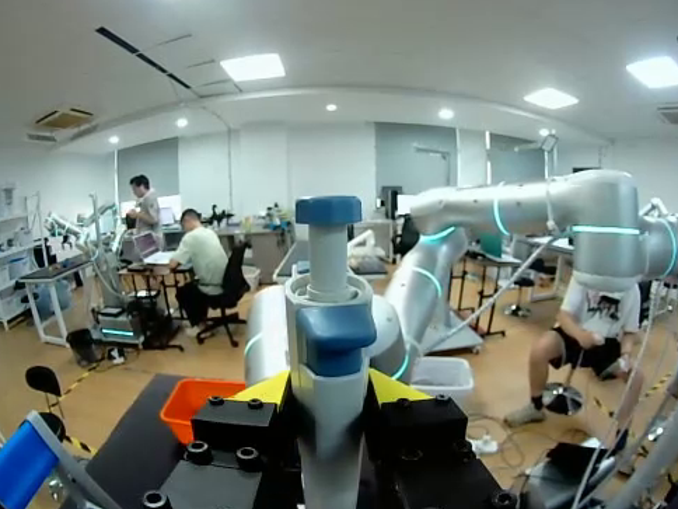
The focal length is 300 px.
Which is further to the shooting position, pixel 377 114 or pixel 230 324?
pixel 377 114

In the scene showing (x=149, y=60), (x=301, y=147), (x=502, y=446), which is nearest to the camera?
(x=502, y=446)

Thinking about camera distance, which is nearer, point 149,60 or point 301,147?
point 149,60

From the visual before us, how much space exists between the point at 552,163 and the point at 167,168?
8.15 meters

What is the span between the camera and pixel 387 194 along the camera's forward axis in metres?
5.25

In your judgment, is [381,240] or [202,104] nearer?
[202,104]

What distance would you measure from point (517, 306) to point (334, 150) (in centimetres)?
391.5

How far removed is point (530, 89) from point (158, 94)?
4.60 metres

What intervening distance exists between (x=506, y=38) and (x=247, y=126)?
4.36m

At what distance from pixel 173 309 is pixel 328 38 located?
324.4 cm

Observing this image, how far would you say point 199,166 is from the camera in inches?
197.66

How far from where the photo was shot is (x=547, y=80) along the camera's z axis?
2364 millimetres

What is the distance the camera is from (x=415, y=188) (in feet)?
17.85

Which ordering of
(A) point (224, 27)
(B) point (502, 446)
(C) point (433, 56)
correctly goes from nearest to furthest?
(B) point (502, 446) → (A) point (224, 27) → (C) point (433, 56)

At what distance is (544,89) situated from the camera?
264.0 centimetres

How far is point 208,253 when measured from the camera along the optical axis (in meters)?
2.27

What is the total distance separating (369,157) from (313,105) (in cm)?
160.3

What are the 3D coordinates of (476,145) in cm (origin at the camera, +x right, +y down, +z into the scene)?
(285.0, -225.0, 537.3)

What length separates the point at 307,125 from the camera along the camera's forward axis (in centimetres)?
498.6

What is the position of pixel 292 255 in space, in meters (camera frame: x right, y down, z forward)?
(-0.373, 0.011, 2.354)

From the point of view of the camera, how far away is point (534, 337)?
92.68 inches

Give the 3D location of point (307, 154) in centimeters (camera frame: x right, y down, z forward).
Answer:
(-55.1, -178.1, 510.1)

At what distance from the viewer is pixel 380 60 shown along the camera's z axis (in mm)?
2638
